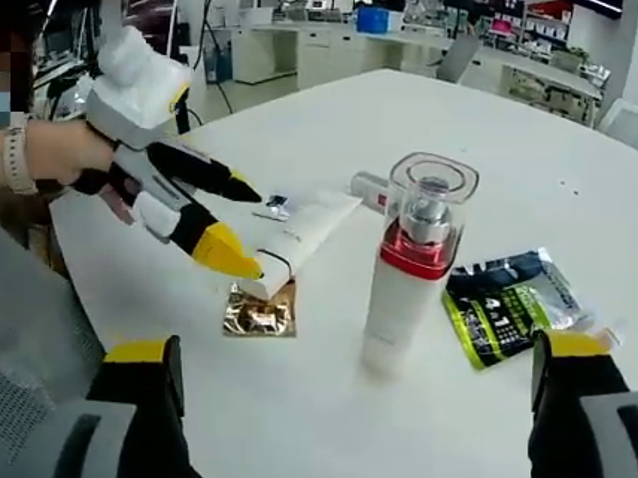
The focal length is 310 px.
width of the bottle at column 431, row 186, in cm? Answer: That'd be about 3.6cm.
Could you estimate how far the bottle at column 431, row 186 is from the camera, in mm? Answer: Approximately 138mm.
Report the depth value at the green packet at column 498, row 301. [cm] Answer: Looks like 26.7cm.
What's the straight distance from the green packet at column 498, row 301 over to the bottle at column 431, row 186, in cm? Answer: 19.5cm
